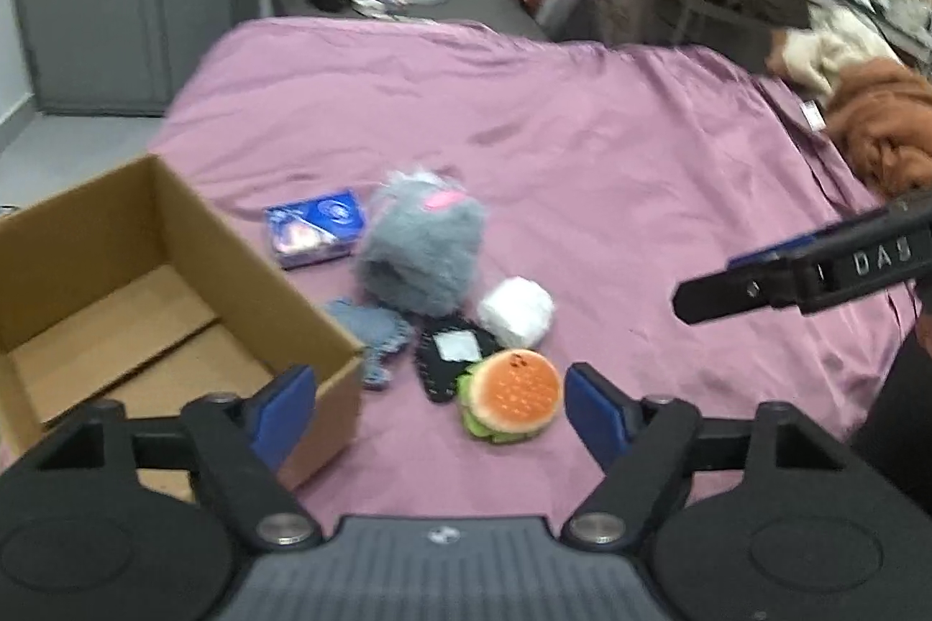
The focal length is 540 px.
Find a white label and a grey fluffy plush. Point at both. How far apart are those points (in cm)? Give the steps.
White label: pixel (457, 344), depth ≈ 33.2 cm
Grey fluffy plush: pixel (421, 247), depth ≈ 31.7 cm
Gap in the image plane ≈ 6.5 cm
Depth gap = 33.2 - 31.7 = 1.5 cm
Straight-line distance = sqrt(gap in the image plane^2 + depth gap^2) = sqrt(6.5^2 + 1.5^2) = 6.7 cm
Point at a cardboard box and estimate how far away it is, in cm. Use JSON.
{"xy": [118, 286], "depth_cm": 32.6}
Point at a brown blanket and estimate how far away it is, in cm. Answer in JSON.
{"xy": [865, 117], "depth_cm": 59.9}
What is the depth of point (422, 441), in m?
0.30
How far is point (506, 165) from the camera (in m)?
0.50
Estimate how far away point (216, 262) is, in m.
0.30
